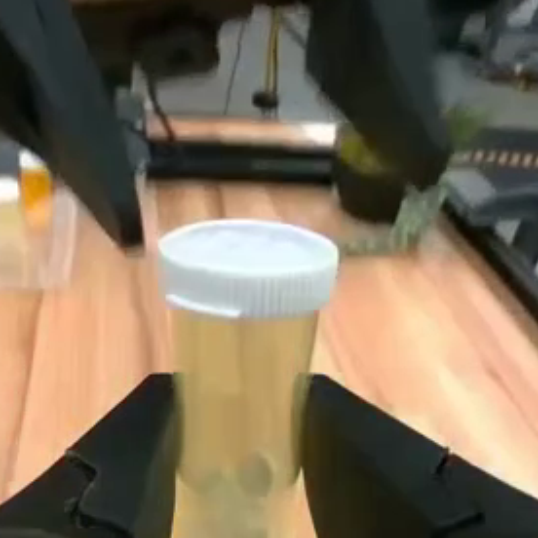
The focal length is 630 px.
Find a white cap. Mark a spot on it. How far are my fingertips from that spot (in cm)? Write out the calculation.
Where the fingertips would meet: pixel (246, 399), depth ≈ 10.9 cm
White cap: pixel (248, 268), depth ≈ 9.0 cm
Ahead = object depth - fingertip depth = 9.0 - 10.9 = -1.9 cm
Right of the fingertips ≈ -0.2 cm
Down from the fingertips ≈ -2.2 cm
Straight-line distance = √(ahead² + right² + down²) = √((-1.9)² + (-0.2)² + (-2.2)²) = 2.9 cm
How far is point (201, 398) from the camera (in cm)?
9.9
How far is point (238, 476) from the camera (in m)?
0.102
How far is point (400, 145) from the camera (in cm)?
11.8
